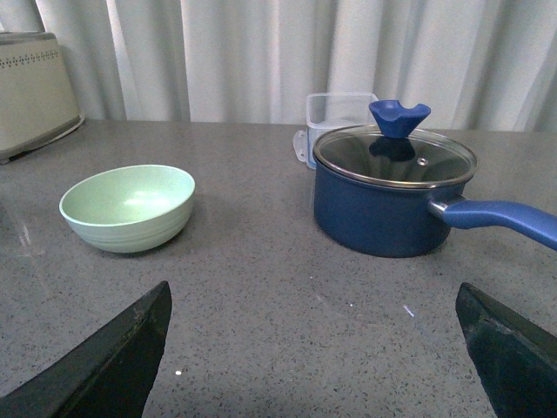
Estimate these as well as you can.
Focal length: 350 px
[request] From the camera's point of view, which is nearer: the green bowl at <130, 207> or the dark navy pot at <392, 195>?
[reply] The dark navy pot
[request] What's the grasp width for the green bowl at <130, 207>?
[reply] 120 mm
